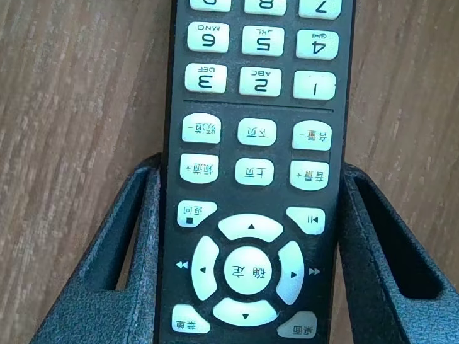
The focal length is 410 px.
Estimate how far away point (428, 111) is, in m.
0.14
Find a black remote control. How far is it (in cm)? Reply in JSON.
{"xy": [255, 140], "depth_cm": 9.2}
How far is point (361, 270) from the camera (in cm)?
8.3
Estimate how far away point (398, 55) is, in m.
0.14
